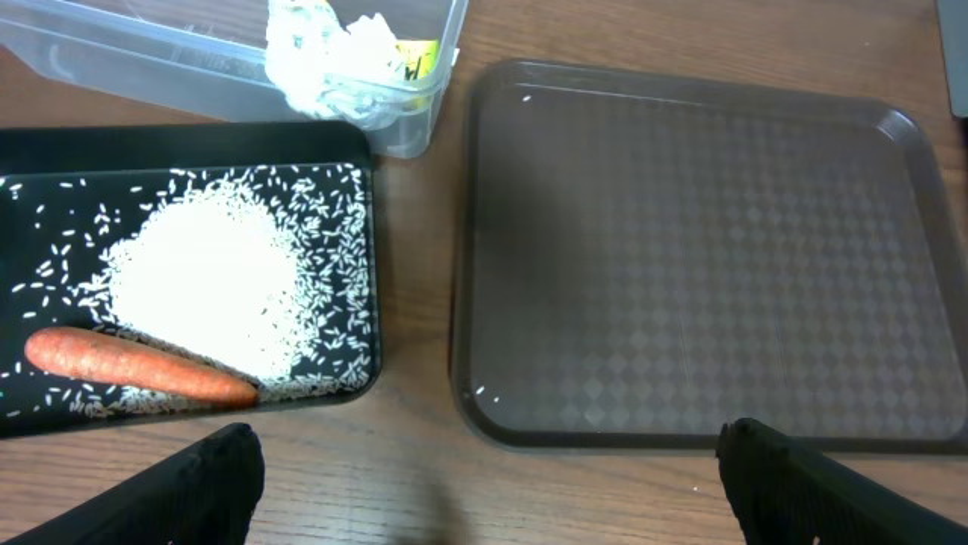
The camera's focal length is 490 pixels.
**is the gripper right of the orange carrot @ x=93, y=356**
Yes.

**Should you shift left or right to be lined up with the black tray @ x=711, y=270?**
right

**find the forward offset of the black tray @ x=711, y=270 from the fingertips along the tool axis
Measure in mm. Leave out the unit.**
267

